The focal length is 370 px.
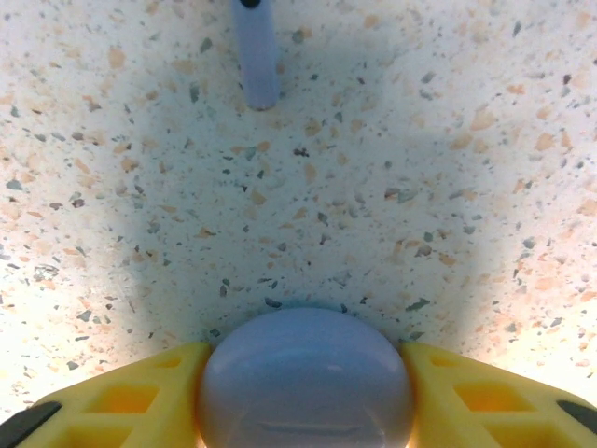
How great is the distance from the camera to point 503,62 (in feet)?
0.209

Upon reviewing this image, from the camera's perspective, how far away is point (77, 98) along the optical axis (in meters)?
0.066

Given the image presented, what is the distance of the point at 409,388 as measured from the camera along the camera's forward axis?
7.7 centimetres

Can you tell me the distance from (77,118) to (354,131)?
5.2 cm

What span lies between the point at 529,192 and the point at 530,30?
0.099 ft

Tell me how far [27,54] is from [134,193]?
0.029 meters

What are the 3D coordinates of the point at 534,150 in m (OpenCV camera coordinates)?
(0.045, -0.015, 0.070)

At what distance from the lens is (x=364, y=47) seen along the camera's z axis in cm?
6.3

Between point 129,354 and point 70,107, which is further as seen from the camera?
point 129,354

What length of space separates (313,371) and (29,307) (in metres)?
0.070

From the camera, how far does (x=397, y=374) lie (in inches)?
2.95

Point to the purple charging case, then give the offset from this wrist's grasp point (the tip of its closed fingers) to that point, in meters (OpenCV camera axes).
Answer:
(303, 358), offset (-0.001, -0.009, -0.023)

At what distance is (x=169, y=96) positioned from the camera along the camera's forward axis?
66mm

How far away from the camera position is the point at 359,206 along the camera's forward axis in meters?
0.075

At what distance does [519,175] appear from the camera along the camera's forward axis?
7.2cm

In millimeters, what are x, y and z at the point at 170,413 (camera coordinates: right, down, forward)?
(-23, 32, 63)

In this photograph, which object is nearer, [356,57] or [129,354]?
[356,57]

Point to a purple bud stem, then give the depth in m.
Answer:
[256,56], 0.055 m
